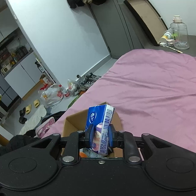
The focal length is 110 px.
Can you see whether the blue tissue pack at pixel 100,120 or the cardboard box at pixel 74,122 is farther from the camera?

The cardboard box

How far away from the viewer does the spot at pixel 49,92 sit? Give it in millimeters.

1316mm

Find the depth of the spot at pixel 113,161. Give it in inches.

2.2in

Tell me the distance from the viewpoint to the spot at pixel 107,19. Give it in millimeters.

1163mm

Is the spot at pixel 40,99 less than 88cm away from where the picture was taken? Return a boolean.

False

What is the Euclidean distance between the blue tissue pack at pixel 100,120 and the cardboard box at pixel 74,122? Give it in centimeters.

24.1cm

